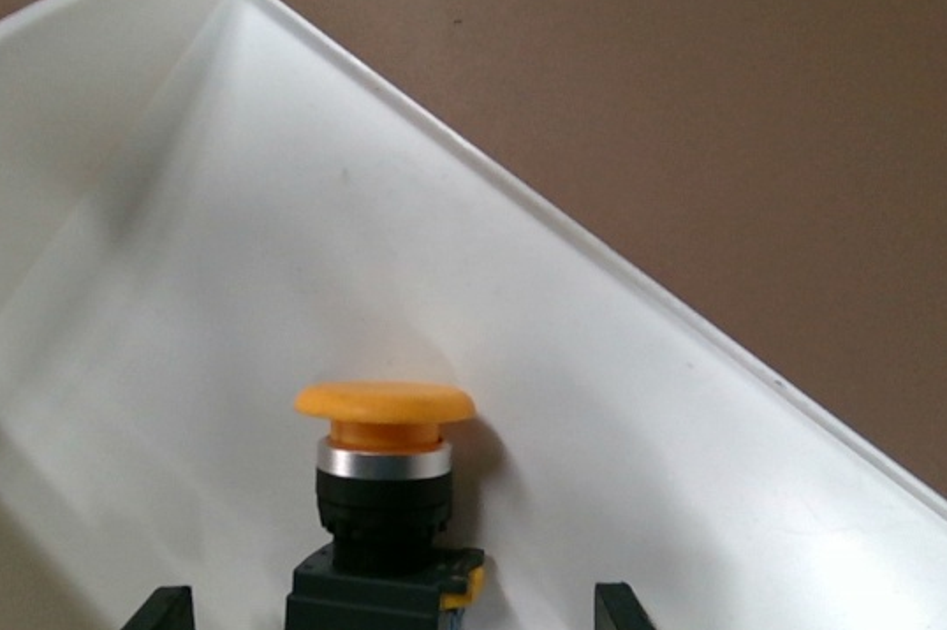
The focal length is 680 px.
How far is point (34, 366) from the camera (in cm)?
19.3
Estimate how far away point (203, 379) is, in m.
0.181
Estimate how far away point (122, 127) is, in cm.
18.4
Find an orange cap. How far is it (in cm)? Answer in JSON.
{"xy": [396, 417], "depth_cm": 14.2}
